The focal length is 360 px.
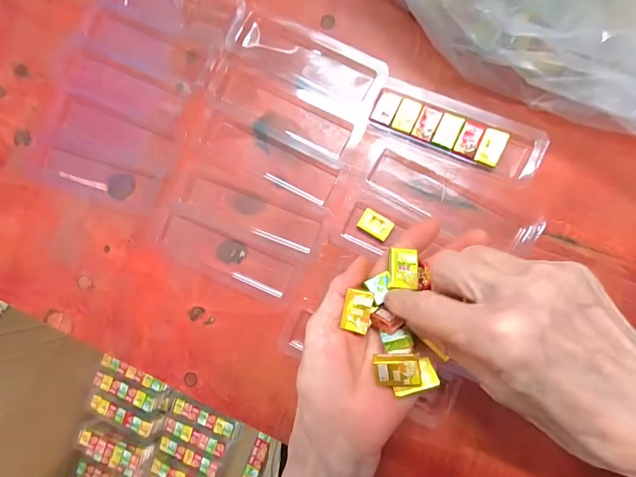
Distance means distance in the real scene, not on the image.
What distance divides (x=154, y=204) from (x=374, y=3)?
0.253 meters

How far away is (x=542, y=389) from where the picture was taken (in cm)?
14.0

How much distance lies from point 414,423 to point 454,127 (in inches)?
9.13

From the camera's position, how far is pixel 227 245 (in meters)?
0.305

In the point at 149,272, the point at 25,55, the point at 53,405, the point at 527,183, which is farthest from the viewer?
the point at 53,405

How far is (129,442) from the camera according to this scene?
61.4 centimetres

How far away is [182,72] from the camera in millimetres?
325

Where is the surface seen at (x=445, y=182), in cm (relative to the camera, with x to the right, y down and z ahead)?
(10.0, -4.4, 28.5)

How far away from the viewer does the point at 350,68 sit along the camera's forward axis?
30.0 centimetres

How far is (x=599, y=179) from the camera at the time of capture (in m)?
0.270

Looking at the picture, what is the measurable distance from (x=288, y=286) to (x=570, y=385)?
0.645 feet

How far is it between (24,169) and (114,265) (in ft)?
0.447

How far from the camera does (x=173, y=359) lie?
301mm

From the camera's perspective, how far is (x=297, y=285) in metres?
0.290

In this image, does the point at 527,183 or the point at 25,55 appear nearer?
the point at 527,183

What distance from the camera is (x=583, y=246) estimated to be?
0.270 meters

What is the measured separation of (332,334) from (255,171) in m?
0.159

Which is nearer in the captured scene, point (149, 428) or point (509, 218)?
point (509, 218)

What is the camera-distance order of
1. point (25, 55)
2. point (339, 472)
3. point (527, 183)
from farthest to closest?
point (25, 55), point (527, 183), point (339, 472)

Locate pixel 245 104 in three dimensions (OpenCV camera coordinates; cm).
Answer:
(-6.4, -11.7, 31.4)

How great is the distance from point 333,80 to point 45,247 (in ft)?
0.998

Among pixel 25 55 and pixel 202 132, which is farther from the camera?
pixel 25 55

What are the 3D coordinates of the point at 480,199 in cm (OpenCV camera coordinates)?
(12.4, -3.0, 27.9)
